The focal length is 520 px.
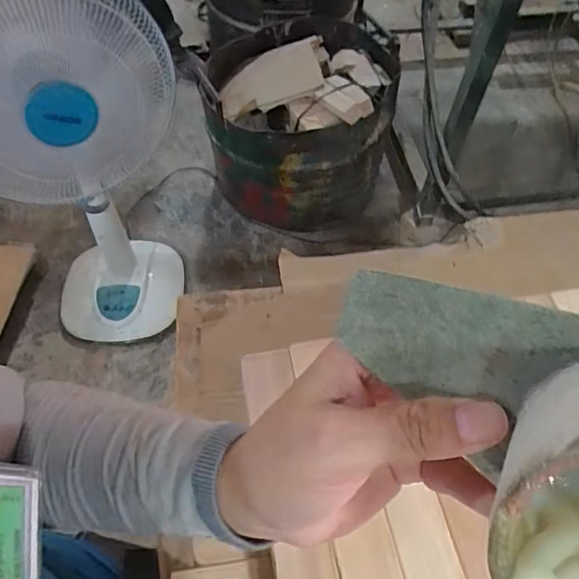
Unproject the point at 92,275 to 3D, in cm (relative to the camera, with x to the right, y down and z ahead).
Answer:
(-57.3, -4.2, 155.4)

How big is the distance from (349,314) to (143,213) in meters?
1.57

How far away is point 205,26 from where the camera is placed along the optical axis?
211.5 cm

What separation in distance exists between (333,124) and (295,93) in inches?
4.98

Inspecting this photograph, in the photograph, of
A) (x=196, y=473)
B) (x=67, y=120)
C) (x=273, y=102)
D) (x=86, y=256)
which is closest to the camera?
(x=196, y=473)

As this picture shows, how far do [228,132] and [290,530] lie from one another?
4.577 feet

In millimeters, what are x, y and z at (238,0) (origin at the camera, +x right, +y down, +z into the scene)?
(-156, -890, 1595)

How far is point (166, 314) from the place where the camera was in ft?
4.89

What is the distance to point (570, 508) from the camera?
0.526ft

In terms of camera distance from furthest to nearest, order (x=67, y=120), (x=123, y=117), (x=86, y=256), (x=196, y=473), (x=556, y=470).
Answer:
(x=86, y=256) → (x=123, y=117) → (x=67, y=120) → (x=196, y=473) → (x=556, y=470)

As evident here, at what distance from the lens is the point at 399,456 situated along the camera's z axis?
17.3 cm

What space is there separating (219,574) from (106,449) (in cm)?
12.3

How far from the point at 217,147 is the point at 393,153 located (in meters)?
0.56

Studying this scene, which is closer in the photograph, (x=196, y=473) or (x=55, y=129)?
(x=196, y=473)

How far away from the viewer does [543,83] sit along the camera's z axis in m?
2.04

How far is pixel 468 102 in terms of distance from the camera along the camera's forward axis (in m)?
1.22

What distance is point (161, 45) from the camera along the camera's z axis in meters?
0.94

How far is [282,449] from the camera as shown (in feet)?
0.60

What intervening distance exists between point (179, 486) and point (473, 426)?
12.8 centimetres

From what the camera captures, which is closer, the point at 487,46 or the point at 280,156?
the point at 487,46

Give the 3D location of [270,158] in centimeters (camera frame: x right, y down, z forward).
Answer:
(-5.3, -36.6, 145.9)

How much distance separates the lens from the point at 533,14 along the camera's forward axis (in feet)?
6.00

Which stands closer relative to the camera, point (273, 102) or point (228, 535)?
point (228, 535)
